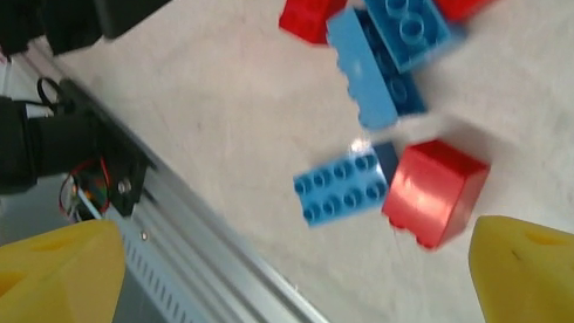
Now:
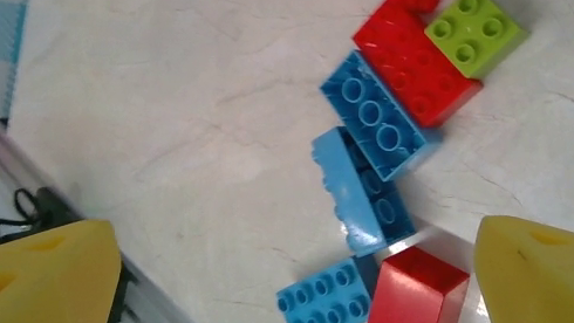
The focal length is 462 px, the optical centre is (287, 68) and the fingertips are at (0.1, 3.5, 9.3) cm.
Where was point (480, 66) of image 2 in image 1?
out of view
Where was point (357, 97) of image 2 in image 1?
out of view
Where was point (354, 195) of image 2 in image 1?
[368, 76]
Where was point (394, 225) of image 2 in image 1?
[407, 104]
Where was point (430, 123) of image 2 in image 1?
[458, 16]
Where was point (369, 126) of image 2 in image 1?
[394, 17]
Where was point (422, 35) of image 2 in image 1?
out of view
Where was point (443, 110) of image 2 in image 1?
[474, 4]
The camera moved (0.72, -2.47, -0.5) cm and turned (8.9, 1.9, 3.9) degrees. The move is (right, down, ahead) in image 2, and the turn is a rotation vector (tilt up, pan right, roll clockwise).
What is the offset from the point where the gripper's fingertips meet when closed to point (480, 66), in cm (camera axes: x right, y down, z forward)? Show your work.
Same point in image 1: out of view, so can't triangulate
Depth ≈ 20.6 cm
Right of the camera = (x − centre x) × depth / focal length = (480 − 287) × 20.6 / 462 = 8.6 cm
Down from the camera = (y − centre y) × depth / focal length = (66 − 68) × 20.6 / 462 = -0.1 cm
From the fingertips = (right, down, depth) − fingertips = (8.6, -0.1, 20.6) − (0.1, 3.5, 9.3) = (8.5, -3.6, 11.3) cm
If I closed now, would that point be between the fingertips? no
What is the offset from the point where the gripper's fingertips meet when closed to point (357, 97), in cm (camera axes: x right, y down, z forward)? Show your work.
Same point in image 1: out of view, so can't triangulate
Depth ≈ 25.1 cm
Right of the camera = (x − centre x) × depth / focal length = (357 − 287) × 25.1 / 462 = 3.8 cm
Down from the camera = (y − centre y) × depth / focal length = (97 − 68) × 25.1 / 462 = 1.6 cm
From the fingertips = (right, down, depth) − fingertips = (3.8, 1.6, 25.1) − (0.1, 3.5, 9.3) = (3.7, -1.9, 15.8) cm
If I closed now, would that point be between the fingertips? no
